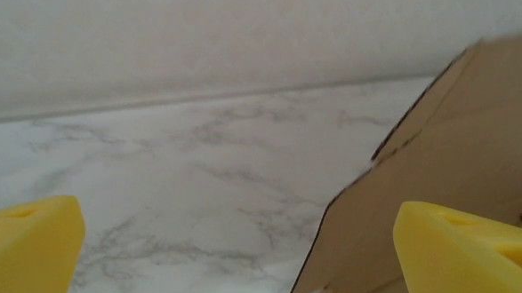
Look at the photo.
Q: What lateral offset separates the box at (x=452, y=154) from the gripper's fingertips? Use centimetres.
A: 11.4 centimetres to the right, more or less.
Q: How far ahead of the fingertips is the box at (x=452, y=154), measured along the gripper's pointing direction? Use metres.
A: Estimated 0.084 metres.
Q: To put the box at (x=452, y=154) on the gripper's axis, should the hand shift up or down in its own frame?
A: Move the gripper down.
